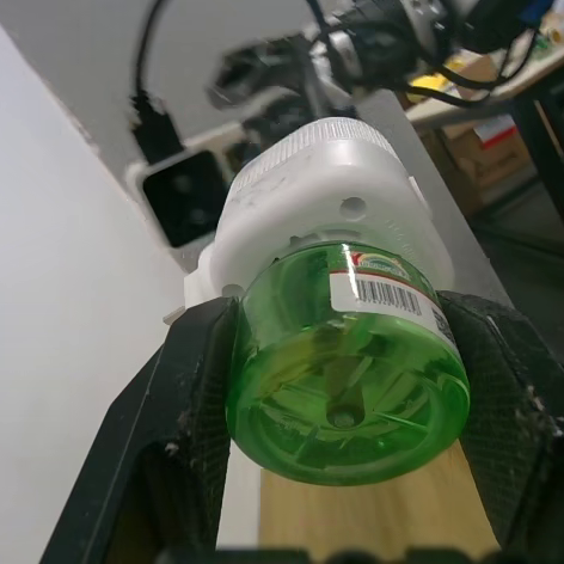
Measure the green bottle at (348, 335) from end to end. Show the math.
True span ~ 4.6 cm
Edges: (348, 243), (348, 484)
Span in pixels = 484 - 243 = 241 px
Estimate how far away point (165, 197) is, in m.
0.222
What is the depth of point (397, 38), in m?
0.291
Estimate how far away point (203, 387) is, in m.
0.068
